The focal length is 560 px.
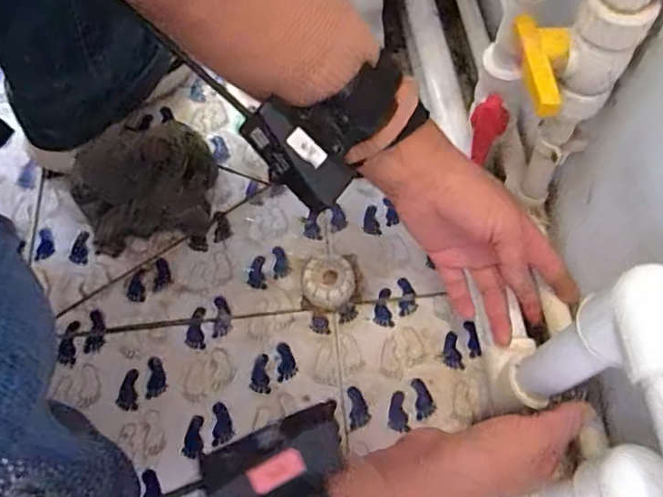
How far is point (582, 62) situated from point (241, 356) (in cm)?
38.2

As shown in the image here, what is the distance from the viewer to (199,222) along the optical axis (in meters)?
0.597

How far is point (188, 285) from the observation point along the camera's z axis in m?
0.573

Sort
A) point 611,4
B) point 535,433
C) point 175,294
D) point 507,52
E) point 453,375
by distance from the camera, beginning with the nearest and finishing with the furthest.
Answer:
point 611,4, point 535,433, point 507,52, point 453,375, point 175,294

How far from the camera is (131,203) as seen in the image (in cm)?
59.5

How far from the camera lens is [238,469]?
0.270m

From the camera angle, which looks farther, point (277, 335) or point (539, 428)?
point (277, 335)

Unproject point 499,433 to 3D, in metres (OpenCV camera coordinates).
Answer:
(0.097, 0.108, 0.317)

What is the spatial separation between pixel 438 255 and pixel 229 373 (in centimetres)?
23.2

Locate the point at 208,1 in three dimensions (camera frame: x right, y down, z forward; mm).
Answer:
(-62, -125, 288)

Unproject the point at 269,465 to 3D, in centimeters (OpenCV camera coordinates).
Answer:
(-2.9, 10.4, 26.8)

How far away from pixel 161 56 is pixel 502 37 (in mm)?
342

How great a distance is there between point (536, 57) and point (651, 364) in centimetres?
18.0

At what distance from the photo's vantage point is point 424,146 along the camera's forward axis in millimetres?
361

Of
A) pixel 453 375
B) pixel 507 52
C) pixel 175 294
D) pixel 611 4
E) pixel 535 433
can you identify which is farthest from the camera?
pixel 175 294

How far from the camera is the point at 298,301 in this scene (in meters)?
0.554

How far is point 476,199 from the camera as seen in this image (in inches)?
14.39

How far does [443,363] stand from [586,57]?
304 millimetres

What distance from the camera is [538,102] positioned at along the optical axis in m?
0.300

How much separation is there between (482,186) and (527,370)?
0.135m

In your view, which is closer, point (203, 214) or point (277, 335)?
point (277, 335)

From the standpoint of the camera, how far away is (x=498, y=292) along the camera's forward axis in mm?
427

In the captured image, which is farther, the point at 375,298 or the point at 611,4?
the point at 375,298
